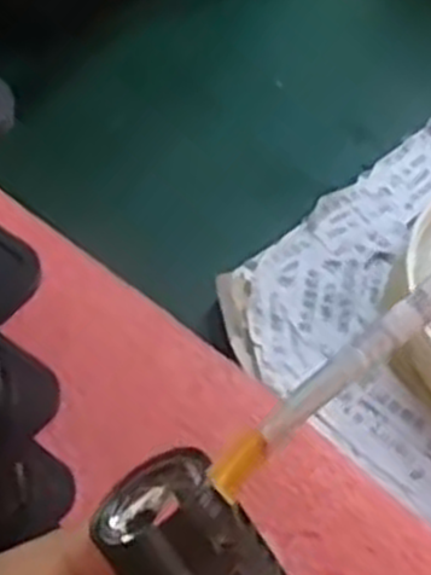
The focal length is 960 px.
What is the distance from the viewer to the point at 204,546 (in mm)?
162

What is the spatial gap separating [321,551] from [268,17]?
0.835 ft

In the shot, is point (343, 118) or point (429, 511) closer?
point (429, 511)

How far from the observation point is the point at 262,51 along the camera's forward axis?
0.40m

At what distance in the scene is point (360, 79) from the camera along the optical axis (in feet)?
1.27

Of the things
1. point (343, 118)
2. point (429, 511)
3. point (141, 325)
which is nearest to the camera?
point (429, 511)

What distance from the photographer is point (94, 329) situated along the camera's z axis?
0.28 meters

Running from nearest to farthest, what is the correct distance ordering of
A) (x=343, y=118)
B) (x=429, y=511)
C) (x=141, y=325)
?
1. (x=429, y=511)
2. (x=141, y=325)
3. (x=343, y=118)

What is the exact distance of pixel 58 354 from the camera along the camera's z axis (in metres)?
0.28

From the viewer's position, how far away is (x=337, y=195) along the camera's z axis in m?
0.33

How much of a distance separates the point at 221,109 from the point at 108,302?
4.59 inches

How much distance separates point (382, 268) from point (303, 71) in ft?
0.37

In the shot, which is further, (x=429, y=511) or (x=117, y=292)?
(x=117, y=292)

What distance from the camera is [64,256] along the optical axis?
299mm

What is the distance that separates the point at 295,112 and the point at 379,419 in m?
0.14

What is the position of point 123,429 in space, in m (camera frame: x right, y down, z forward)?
(-0.024, 0.037, 0.260)

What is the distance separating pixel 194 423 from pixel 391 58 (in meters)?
0.21

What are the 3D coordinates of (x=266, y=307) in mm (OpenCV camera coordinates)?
(16, 6, 297)

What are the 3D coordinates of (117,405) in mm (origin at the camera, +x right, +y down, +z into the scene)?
(-27, 32, 265)

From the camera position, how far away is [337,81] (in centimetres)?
38.6

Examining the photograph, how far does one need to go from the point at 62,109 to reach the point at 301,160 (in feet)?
0.31

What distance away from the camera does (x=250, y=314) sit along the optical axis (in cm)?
29.4
